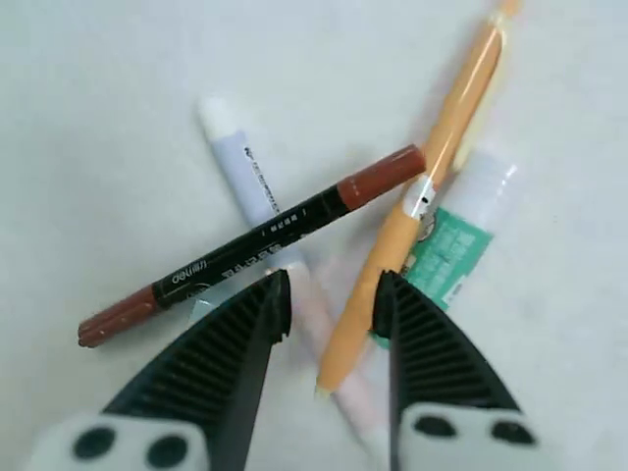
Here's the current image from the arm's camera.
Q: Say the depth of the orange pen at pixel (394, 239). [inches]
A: 5.5 in.
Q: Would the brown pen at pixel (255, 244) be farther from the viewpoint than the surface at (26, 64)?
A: No.
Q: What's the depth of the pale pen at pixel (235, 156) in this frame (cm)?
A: 14.6 cm.
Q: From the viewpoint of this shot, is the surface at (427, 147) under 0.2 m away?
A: Yes.
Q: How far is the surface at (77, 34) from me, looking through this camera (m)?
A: 0.155 m.
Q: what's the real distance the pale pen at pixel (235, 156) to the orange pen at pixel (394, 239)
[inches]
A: 2.3 in.
